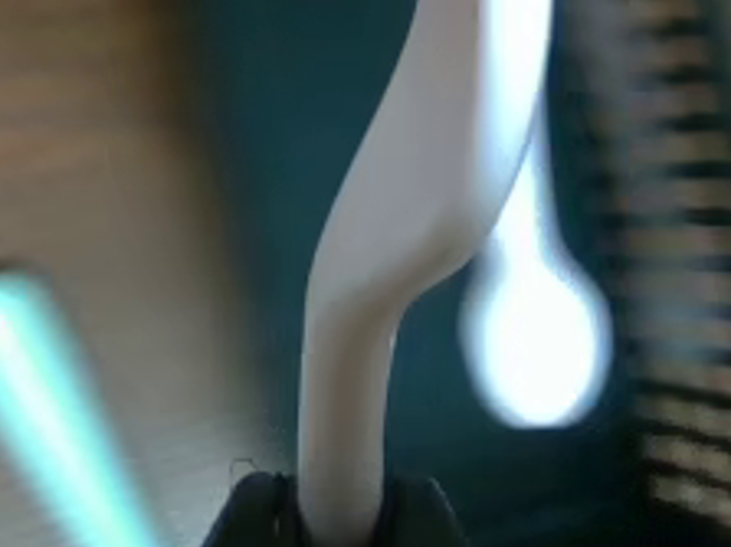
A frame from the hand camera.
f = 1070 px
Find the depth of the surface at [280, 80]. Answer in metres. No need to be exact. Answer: Around 0.31 metres.
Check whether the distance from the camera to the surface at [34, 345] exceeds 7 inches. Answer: Yes.
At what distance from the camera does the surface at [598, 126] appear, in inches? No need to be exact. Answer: Around 12 inches.
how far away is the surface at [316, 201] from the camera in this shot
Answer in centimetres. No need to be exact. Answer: Around 31 centimetres.
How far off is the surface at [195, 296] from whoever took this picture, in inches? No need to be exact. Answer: Around 12 inches.
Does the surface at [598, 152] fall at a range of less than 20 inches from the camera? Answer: Yes.
